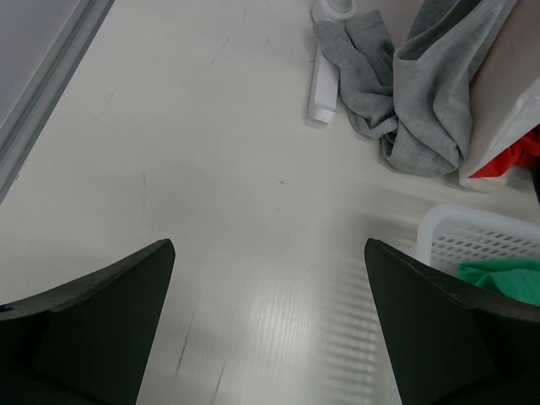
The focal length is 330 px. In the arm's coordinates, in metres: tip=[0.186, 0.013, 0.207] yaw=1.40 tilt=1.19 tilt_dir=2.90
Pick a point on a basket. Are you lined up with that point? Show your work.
Basket: pixel (456, 234)
Going straight down, the gripper lands at: (234, 281)
Gap right in the image ≈ 0.211 m
Gap up in the image ≈ 0.043 m
Image right, in the arm's axes = (cos(yaw), sin(yaw)) = (cos(1.40), sin(1.40)) = (0.170, 0.985)
Image up, in the arm's axes = (-sin(yaw), cos(yaw)) = (-0.985, 0.170)
Move = gap right × image right + gap up × image up = 0.211 × (0.170, 0.985) + 0.043 × (-0.985, 0.170) = (-0.006, 0.215) m
Target = tip + move = (0.186, 0.013) + (-0.006, 0.215) = (0.180, 0.228) m
Length of the move = √((-0.006)² + 0.215²) = 0.215 m
Lined up (within 0.02 m)? 0.215 ≥ 0.02, so no
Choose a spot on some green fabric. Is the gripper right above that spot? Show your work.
Green fabric: pixel (515, 278)
Going straight down, the gripper lands at: (234, 281)
Gap right in the image ≈ 0.269 m
Gap up in the image ≈ 0.001 m
Image right, in the arm's axes = (cos(yaw), sin(yaw)) = (cos(1.40), sin(1.40)) = (0.170, 0.985)
Image up, in the arm's axes = (-sin(yaw), cos(yaw)) = (-0.985, 0.170)
Move = gap right × image right + gap up × image up = 0.269 × (0.170, 0.985) + 0.001 × (-0.985, 0.170) = (0.045, 0.265) m
Target = tip + move = (0.186, 0.013) + (0.045, 0.265) = (0.231, 0.278) m
Length of the move = √(0.045² + 0.265²) = 0.269 m
Lined up (within 0.02 m)? 0.269 ≥ 0.02, so no
